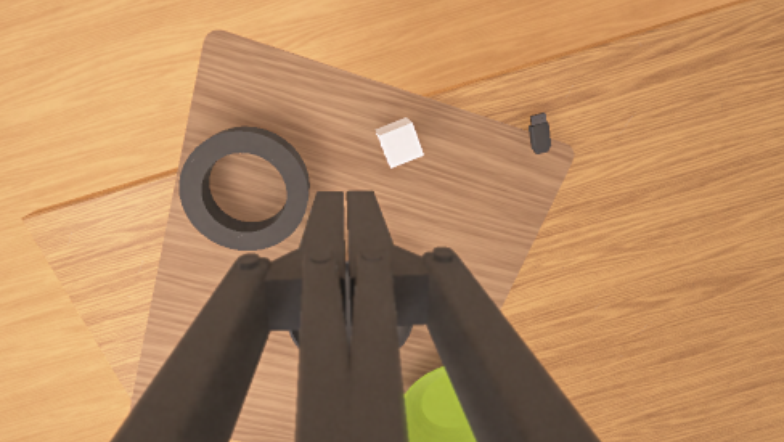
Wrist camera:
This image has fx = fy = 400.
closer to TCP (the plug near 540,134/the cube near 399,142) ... The cube
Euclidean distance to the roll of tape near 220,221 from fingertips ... 27.0 cm
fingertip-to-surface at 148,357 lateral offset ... Left by 21.5 cm
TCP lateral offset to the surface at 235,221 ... Left by 10.6 cm
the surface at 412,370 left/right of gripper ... Right
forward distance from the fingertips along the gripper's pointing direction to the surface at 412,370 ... 24.2 cm
